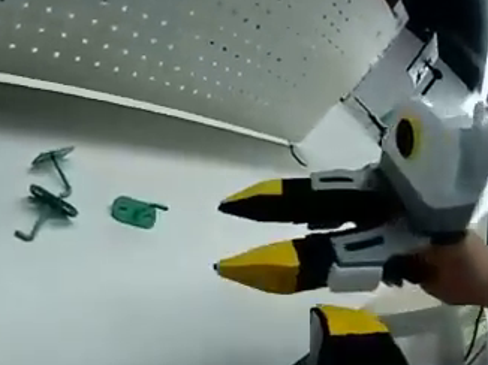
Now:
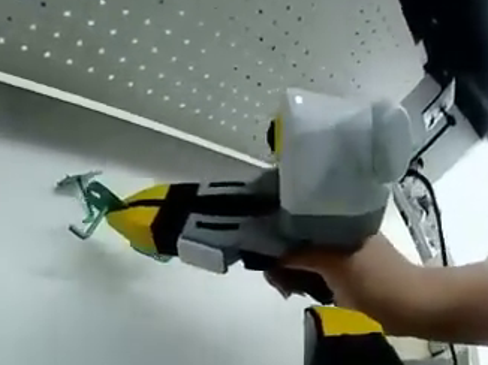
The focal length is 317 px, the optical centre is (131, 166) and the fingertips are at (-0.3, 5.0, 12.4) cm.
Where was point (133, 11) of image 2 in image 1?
out of view
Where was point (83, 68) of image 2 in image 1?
[48, 54]
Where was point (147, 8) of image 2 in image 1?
out of view
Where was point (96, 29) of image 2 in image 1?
[56, 15]
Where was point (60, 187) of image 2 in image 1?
[35, 167]
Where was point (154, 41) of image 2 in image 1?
[121, 22]
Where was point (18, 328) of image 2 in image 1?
[7, 310]
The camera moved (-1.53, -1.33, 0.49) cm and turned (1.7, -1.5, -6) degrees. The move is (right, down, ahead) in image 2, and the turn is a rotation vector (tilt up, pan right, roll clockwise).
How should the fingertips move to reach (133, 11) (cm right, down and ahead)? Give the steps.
Same point in image 1: out of view, so can't triangulate
Depth ~ 28.8 cm
Right of the camera ~ 0.3 cm
Down from the camera ~ -15.4 cm
Offset = (right, down, depth) - fingertips = (0.3, -15.4, 28.8) - (-0.3, 5.0, 12.4) = (0.6, -20.4, 16.4) cm
Between the fingers? no
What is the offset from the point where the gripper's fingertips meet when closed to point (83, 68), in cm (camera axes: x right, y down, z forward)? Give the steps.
Same point in image 1: (48, 54)
Lens distortion: too large to triangulate
Depth ~ 33.1 cm
Right of the camera ~ -5.3 cm
Down from the camera ~ -10.7 cm
Offset = (right, down, depth) - fingertips = (-5.3, -10.7, 33.1) - (-0.3, 5.0, 12.4) = (-5.0, -15.7, 20.7) cm
Between the fingers? no
